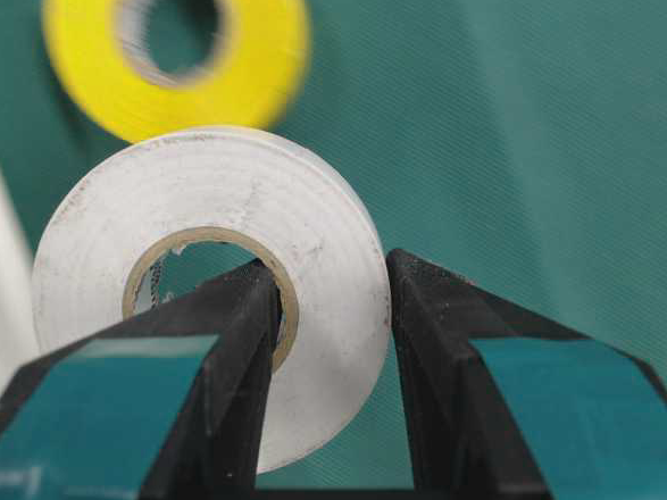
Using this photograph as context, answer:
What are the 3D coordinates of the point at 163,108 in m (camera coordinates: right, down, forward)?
(-0.051, -0.042, 0.213)

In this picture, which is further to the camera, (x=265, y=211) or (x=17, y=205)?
(x=17, y=205)

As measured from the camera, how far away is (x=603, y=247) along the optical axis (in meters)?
0.229

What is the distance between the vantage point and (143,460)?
7.0cm

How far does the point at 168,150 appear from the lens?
125 millimetres

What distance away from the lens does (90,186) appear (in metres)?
0.126

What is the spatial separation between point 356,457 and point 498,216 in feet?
0.302

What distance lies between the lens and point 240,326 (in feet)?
0.349

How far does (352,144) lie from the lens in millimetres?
230

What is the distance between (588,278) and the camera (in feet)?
0.757

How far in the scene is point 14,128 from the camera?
23.5cm

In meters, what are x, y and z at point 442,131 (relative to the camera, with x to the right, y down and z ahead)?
(0.034, -0.037, 0.228)

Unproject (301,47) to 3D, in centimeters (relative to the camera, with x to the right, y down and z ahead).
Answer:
(-1.0, -6.4, 22.7)

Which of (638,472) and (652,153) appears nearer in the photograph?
(638,472)

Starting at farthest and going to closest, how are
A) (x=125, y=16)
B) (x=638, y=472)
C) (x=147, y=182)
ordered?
(x=125, y=16), (x=147, y=182), (x=638, y=472)

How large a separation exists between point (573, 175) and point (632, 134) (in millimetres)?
21

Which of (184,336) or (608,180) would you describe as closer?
(184,336)

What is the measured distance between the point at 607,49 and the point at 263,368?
15.7 cm

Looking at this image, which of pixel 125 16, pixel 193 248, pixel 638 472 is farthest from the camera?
pixel 193 248

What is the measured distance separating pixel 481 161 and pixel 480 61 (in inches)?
1.21

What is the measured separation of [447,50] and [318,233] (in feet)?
0.381

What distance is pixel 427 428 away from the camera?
0.128 meters

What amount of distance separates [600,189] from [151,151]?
154 mm
